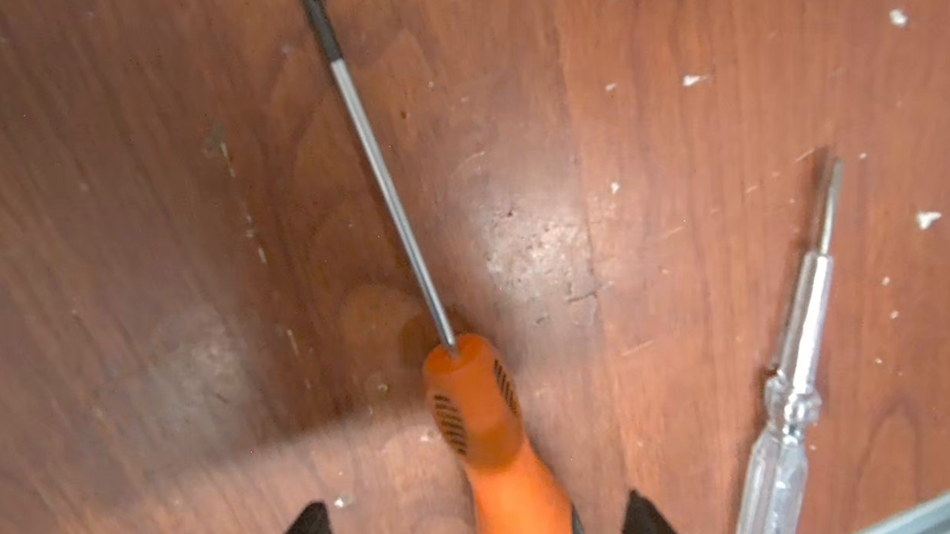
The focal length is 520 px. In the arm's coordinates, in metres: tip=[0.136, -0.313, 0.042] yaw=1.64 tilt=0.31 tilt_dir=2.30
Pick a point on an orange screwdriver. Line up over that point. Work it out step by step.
Orange screwdriver: pixel (478, 413)
Where the gripper would land: (453, 443)
Gap right in the picture: about 0.005 m
Gap up in the picture: about 0.007 m
Picture right, in the arm's axes = (cos(yaw), sin(yaw)) = (cos(1.64), sin(1.64)) = (-0.069, 0.998)
Picture up, in the arm's axes = (-sin(yaw), cos(yaw)) = (-0.998, -0.069)
Move = gap right * picture right + gap up * picture up = 0.005 * (-0.069, 0.998) + 0.007 * (-0.998, -0.069) = (-0.007, 0.005) m
Target = tip + move = (0.136, -0.313) + (-0.007, 0.005) = (0.129, -0.308) m
Length of the move = sqrt((-0.007)^2 + 0.005^2) = 0.009 m
Lined up before the move (within 0.02 m)? 0.009 < 0.02, so yes
